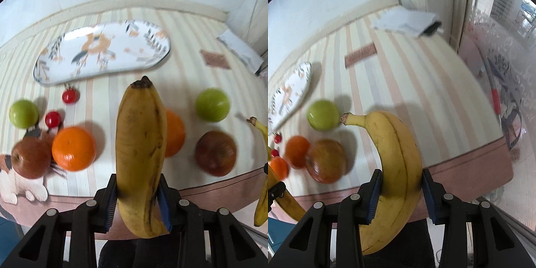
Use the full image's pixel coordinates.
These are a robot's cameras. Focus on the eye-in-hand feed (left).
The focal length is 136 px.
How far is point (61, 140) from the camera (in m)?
0.152
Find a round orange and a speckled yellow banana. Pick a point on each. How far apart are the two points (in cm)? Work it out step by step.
Round orange: pixel (174, 135), depth ≈ 15.6 cm
Speckled yellow banana: pixel (141, 151), depth ≈ 7.8 cm
Offset in the image plane ≈ 4.4 cm
Depth offset = 15.6 - 7.8 = 7.8 cm
Distance = √(offset in the image plane² + depth offset²) = √(4.4² + 7.8²) = 9.0 cm
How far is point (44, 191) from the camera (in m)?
0.187
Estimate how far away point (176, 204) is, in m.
0.076
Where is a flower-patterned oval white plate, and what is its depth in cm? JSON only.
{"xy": [102, 51], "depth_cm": 21.9}
